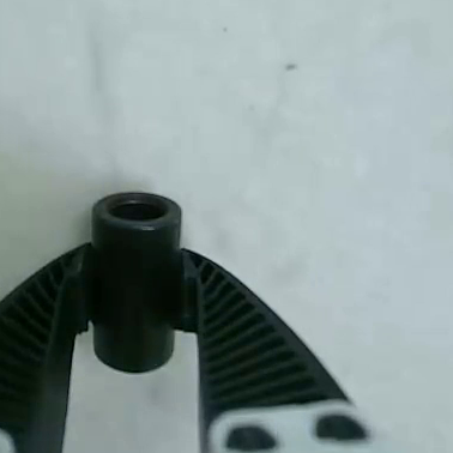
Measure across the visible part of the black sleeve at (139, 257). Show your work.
Actual span ≈ 4.5 cm
Edges: (135, 191), (146, 372)
Span in pixels = √((146 − 135)² + (372 − 191)²) = 181 px
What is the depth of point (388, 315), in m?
0.166
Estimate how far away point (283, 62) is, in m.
0.138
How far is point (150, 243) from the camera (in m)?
0.120
